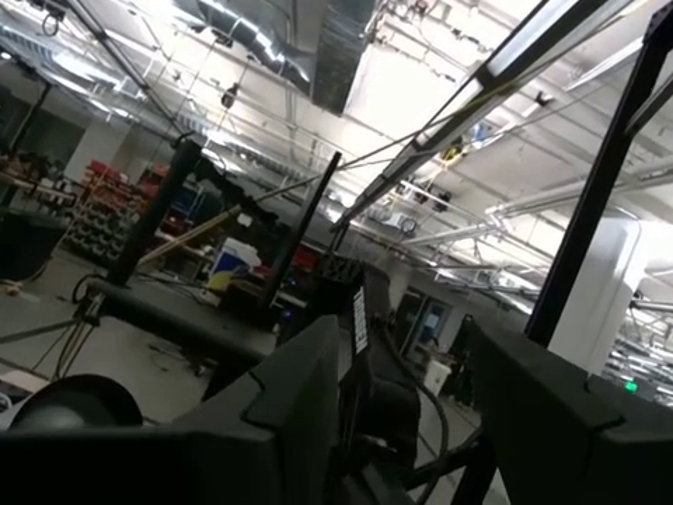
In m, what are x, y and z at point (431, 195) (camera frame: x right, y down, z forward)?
(0.938, -0.560, 4.426)

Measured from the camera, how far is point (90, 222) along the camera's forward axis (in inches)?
151.92

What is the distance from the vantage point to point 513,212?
12.908 feet

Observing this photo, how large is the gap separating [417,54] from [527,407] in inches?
118.69

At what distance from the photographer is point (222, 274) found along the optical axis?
132.2cm

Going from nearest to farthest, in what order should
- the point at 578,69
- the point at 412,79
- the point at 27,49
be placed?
1. the point at 578,69
2. the point at 412,79
3. the point at 27,49

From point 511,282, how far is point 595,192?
168.68 inches

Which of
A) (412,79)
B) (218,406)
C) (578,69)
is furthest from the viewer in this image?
(412,79)

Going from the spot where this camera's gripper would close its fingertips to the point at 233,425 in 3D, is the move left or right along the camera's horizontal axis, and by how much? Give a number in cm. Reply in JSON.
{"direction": "left", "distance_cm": 3.0}

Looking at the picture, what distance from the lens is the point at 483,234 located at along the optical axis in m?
4.523

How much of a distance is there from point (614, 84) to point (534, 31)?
1.146 metres

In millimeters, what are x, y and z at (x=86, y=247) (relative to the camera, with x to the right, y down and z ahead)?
(-2065, -40, 3859)

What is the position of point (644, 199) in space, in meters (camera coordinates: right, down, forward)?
(2.280, -0.390, 3.195)

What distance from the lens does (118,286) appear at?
1.031 m

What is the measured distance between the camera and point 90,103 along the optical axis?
14.995ft

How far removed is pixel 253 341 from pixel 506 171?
3.309 meters

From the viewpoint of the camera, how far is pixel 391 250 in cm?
496.5

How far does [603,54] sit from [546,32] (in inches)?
43.52

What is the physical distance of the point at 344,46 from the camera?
109.51 inches

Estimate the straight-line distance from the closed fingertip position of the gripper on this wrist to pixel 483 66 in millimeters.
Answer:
1999

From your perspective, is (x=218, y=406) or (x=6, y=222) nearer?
(x=218, y=406)

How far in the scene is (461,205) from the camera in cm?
443.2

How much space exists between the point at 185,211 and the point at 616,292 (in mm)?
3378

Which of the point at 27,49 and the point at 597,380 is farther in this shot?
the point at 27,49

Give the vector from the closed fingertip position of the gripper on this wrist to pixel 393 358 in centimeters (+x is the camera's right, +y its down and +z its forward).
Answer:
(3.9, 8.3, 32.7)

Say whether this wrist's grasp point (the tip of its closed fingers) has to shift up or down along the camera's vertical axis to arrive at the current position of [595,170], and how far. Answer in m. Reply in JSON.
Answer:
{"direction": "up", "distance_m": 0.148}

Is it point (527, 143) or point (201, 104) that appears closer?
point (527, 143)
